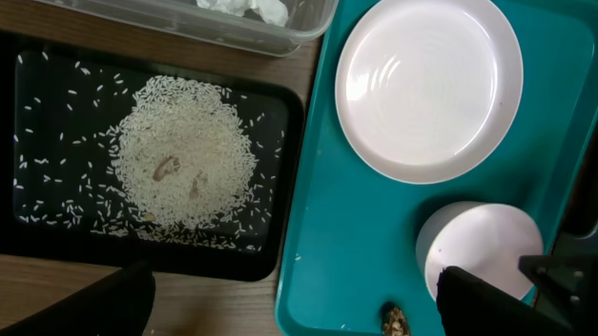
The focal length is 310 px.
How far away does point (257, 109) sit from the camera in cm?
30.0

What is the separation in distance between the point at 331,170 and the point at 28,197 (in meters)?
0.29

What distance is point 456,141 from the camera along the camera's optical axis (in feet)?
1.06

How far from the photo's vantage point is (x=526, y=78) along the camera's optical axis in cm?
32.2

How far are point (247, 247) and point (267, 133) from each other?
124 mm

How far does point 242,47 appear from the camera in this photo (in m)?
0.28

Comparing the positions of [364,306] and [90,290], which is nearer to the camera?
[90,290]

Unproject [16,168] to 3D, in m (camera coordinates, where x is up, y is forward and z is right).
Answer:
(0.000, 0.286, -0.264)

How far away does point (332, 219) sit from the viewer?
1.088 feet

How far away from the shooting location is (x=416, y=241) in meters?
0.35

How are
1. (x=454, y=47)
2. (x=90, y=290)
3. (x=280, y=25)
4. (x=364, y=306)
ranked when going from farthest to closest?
1. (x=364, y=306)
2. (x=454, y=47)
3. (x=280, y=25)
4. (x=90, y=290)

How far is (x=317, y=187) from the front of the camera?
32.2 centimetres

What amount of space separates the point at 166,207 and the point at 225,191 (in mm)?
61

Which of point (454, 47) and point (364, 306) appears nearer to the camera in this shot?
point (454, 47)

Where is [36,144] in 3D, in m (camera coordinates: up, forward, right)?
(0.022, 0.284, -0.244)

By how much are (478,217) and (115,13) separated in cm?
39.7

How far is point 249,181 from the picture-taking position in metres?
0.31

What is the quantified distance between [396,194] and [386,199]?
1.1cm

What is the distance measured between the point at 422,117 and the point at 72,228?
367mm

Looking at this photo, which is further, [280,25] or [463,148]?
[463,148]

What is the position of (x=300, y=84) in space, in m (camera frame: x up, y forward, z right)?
(0.082, 0.302, 0.002)

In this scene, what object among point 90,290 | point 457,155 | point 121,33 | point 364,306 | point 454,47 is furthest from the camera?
point 364,306

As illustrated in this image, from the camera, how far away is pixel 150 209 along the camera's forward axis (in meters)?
0.31
